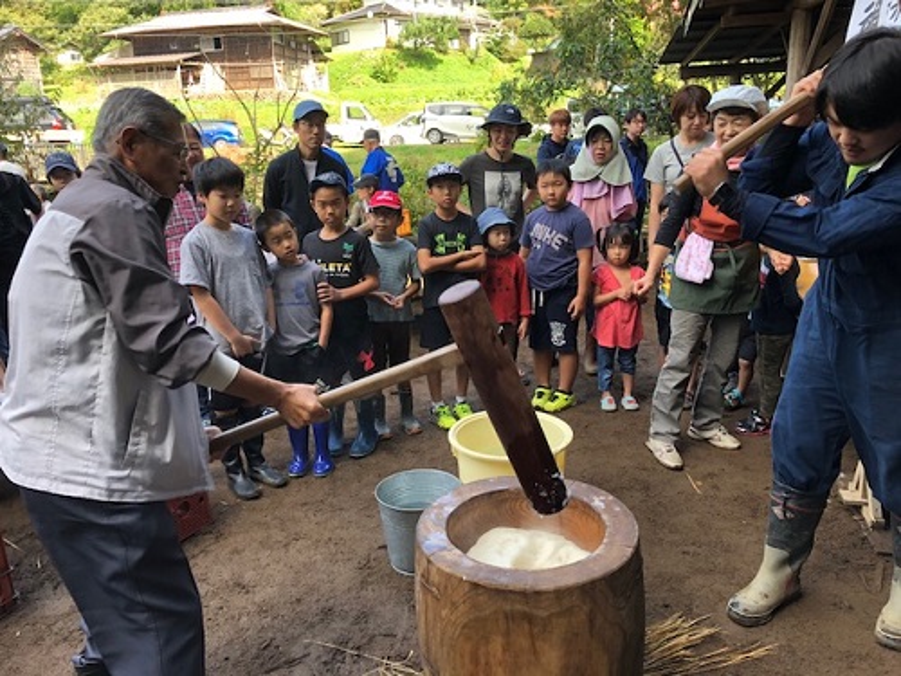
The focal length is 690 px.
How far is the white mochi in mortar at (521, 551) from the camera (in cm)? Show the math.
Opposite edges: (472, 546), (589, 555)
True size ≈ 35.9 cm
Size in pixels = √((589 − 472)² + (555 − 546)²) = 117 px
Distance from the camera = focal length × true size / size in pixels = 690 × 35.9 / 117 = 211.7 cm
